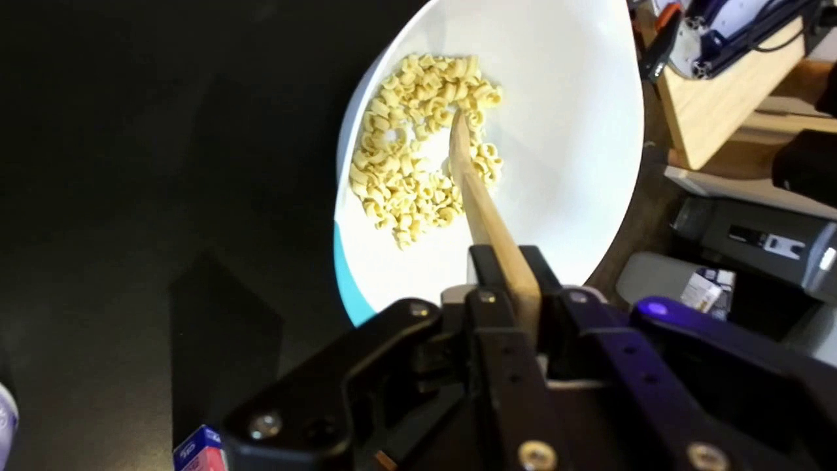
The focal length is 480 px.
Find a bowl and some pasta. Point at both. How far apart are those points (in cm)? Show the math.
Bowl: at (563, 118), depth ≈ 46.1 cm
Pasta: at (398, 177), depth ≈ 47.4 cm
Gap across the image ≈ 16.8 cm
Depth gap = 47.4 - 46.1 = 1.3 cm
Distance = sqrt(gap across the image^2 + depth gap^2) = sqrt(16.8^2 + 1.3^2) = 16.9 cm
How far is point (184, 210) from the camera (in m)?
0.41
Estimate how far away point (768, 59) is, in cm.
73.7
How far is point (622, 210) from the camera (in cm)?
43.7
